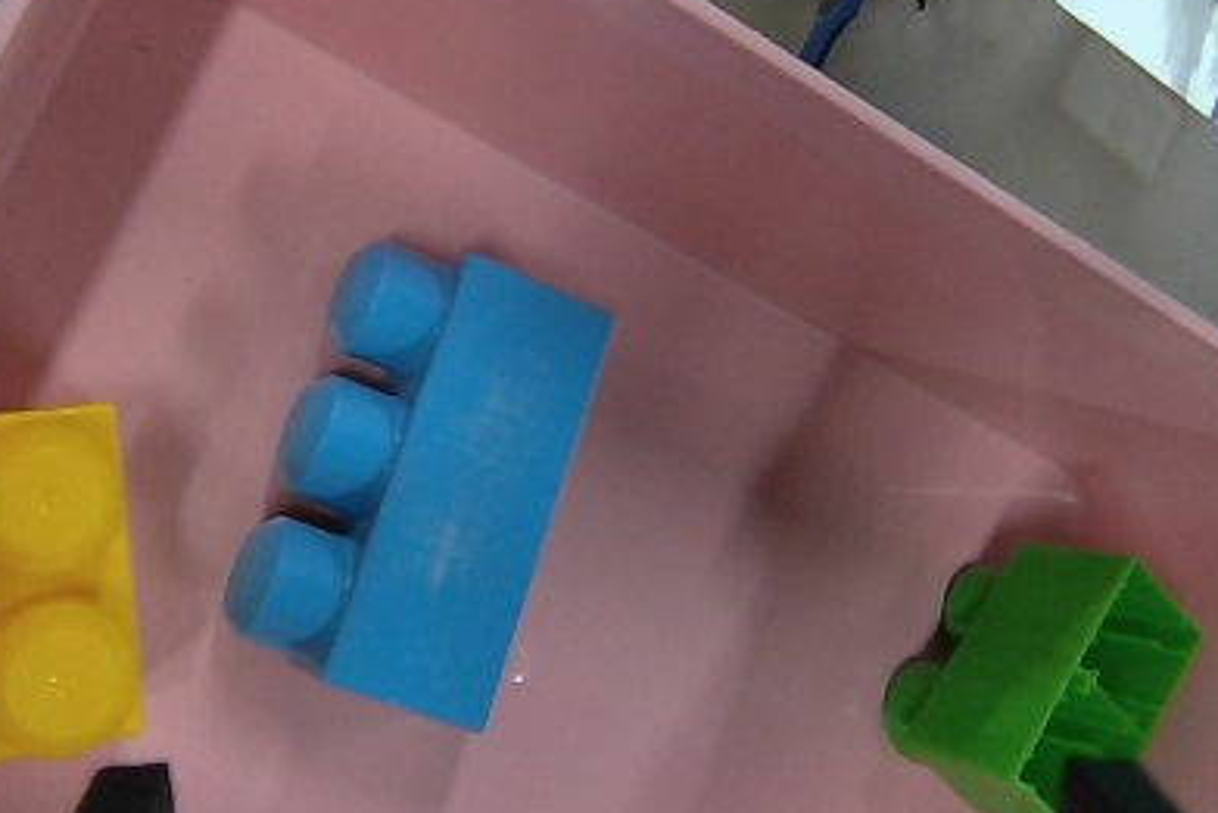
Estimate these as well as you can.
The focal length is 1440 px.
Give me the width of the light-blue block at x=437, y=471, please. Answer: About 6.1 centimetres.
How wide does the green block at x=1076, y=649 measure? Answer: About 5.8 centimetres.
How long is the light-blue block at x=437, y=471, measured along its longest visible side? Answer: About 9.4 centimetres.
